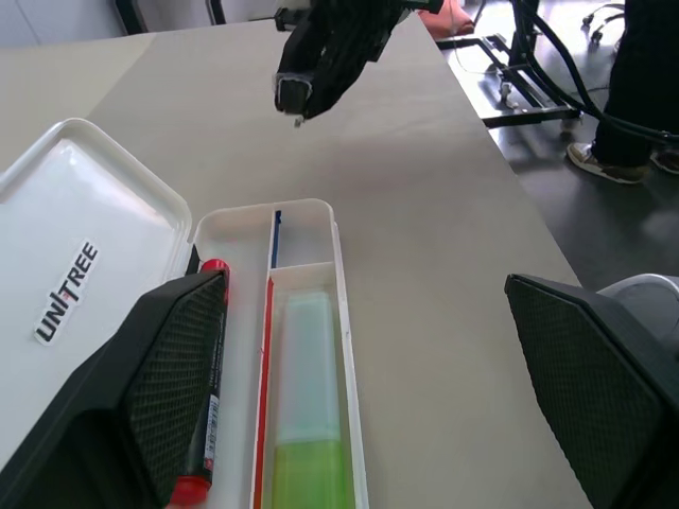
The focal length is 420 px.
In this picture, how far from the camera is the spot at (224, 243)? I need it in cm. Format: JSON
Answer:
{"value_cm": 27.9}
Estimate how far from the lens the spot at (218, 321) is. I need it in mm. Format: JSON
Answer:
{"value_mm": 97}
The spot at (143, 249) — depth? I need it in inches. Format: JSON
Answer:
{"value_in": 8.9}
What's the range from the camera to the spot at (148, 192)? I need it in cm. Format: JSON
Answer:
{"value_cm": 24.3}
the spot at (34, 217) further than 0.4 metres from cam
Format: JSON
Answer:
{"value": false}
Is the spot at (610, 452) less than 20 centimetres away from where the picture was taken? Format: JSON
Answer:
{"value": true}
